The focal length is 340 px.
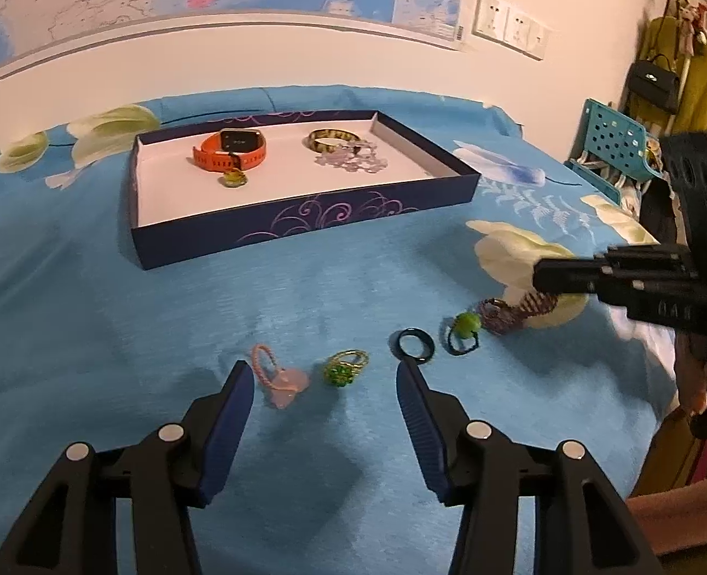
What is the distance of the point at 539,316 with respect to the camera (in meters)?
0.215

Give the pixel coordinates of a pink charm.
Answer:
(280, 379)

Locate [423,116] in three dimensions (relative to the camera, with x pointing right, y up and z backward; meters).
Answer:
(0.124, 0.286, -0.508)

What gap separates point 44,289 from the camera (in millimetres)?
151

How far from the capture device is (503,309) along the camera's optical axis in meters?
0.207

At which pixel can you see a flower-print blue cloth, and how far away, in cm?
(102,366), 13.3 cm

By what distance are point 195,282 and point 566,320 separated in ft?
0.847

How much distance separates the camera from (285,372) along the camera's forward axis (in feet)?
0.510

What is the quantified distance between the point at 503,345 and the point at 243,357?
151 mm

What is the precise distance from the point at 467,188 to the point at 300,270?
0.187 metres

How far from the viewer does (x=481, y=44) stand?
18.93 inches

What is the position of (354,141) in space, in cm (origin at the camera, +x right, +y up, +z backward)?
(0.4, 16.9, -36.5)

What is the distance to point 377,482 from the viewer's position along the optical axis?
124mm

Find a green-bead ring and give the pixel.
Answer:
[462,330]

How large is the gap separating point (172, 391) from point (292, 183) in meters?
0.208

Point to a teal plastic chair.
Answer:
(612, 142)

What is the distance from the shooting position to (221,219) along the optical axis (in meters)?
0.193

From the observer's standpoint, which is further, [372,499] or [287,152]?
[287,152]

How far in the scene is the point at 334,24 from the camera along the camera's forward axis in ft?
1.193

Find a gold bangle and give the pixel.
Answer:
(333,134)

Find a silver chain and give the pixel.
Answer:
[354, 161]

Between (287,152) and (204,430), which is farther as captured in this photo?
(287,152)

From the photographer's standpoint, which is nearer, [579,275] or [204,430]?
[204,430]
